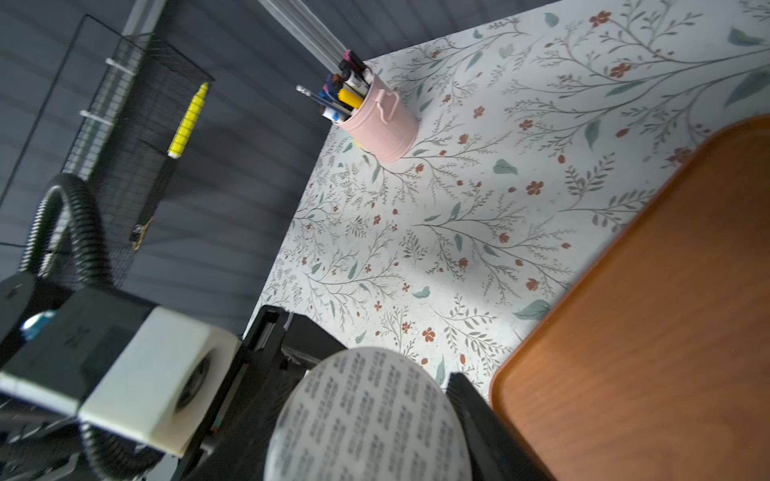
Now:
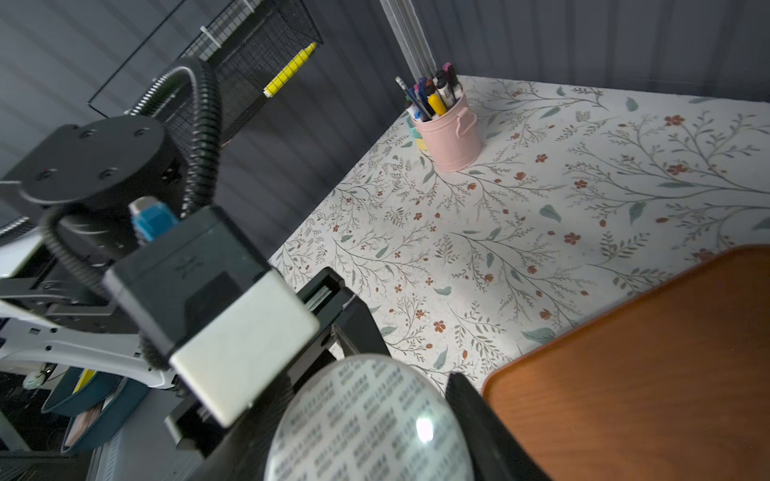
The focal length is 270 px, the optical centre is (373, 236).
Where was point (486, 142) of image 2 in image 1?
[420, 115]
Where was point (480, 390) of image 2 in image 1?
[488, 396]
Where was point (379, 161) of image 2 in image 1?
[326, 175]
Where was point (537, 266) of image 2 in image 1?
[509, 232]
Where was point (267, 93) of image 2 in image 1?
[173, 154]
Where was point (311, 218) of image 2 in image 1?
[279, 258]
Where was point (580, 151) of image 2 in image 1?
[515, 89]
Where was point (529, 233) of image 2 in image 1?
[490, 198]
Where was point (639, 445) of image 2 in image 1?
[683, 411]
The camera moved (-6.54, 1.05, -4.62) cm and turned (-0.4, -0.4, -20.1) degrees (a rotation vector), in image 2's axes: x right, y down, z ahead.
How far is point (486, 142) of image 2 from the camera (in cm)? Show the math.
In image 1: (420, 115)
Lens distortion: small, but non-square pixels can throw off triangulation
Depth ≈ 50.5 cm
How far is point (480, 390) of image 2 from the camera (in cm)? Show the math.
In image 1: (488, 396)
Lens distortion: small, but non-square pixels can throw off triangulation
Depth ≈ 30.6 cm
